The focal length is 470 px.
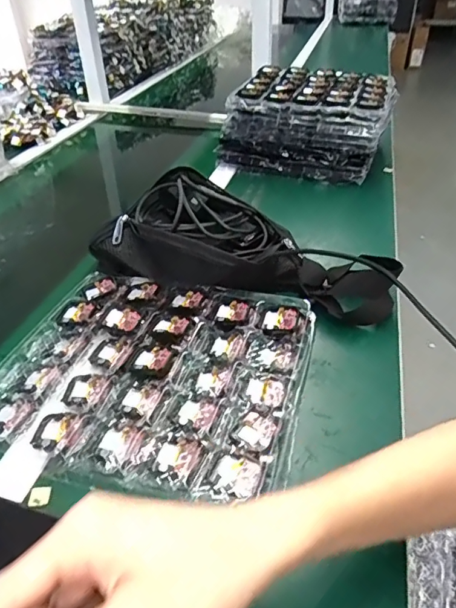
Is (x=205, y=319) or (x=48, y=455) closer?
(x=48, y=455)

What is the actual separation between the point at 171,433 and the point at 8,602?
7.92 inches

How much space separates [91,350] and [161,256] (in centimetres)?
16.6

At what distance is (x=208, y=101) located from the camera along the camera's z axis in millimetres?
2156

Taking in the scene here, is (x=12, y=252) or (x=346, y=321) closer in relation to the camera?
(x=346, y=321)

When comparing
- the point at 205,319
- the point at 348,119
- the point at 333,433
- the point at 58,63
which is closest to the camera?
the point at 333,433

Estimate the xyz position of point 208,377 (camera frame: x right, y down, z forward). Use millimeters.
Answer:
(-19, 73, 468)

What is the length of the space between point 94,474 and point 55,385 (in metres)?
0.125

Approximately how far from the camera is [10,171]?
89.8 centimetres

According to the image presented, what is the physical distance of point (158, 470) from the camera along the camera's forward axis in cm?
38.2

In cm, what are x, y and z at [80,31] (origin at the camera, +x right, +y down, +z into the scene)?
(-37.5, -69.6, 119.3)

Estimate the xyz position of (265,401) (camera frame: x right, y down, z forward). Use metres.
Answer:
(0.035, 0.091, 0.437)

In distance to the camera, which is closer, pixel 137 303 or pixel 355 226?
pixel 137 303

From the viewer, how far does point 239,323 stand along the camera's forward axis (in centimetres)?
51.1

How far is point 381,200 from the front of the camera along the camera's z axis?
2.814 feet

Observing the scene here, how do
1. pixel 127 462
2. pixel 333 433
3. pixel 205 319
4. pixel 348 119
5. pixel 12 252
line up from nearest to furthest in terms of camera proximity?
pixel 127 462
pixel 333 433
pixel 205 319
pixel 348 119
pixel 12 252

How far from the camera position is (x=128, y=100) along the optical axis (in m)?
1.566

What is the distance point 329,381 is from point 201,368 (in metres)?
0.131

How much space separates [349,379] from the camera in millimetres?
479

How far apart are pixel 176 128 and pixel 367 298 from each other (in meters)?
0.923

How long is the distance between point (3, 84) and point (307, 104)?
2.442 ft

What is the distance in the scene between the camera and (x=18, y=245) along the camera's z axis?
39.58 inches

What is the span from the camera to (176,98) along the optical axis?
73.26 inches
